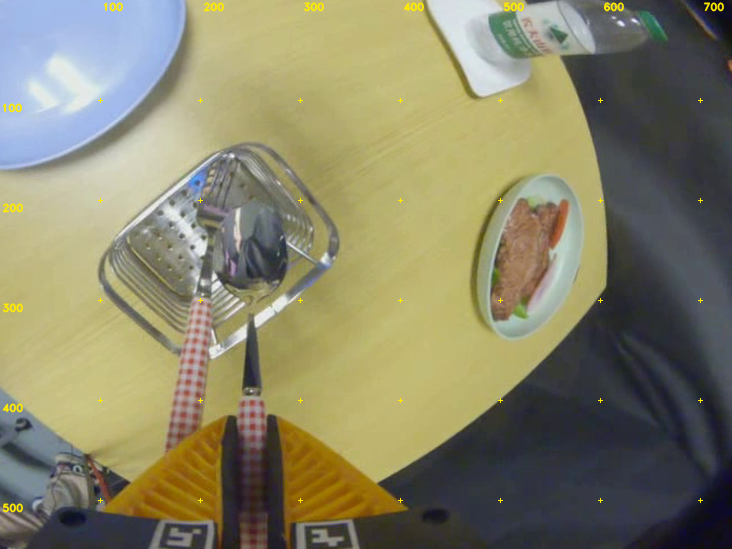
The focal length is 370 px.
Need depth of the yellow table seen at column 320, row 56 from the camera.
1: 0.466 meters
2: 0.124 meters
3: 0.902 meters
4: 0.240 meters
4

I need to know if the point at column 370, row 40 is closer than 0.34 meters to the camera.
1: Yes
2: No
1

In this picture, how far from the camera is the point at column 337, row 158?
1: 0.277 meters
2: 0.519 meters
1

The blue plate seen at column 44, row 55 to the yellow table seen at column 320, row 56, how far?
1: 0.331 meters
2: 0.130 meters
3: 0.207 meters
3

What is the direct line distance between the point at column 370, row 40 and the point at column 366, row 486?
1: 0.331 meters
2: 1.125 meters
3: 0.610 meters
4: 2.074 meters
1

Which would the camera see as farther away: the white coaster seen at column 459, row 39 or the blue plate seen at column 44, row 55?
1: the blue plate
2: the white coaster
2

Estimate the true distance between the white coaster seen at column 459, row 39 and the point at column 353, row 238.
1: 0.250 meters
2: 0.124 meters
1

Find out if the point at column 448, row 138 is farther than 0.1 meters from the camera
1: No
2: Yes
2

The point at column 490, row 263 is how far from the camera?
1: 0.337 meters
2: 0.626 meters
1

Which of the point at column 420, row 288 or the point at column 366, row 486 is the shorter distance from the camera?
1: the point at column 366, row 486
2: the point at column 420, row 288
1

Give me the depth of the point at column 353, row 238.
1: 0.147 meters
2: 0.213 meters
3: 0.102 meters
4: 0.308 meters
4

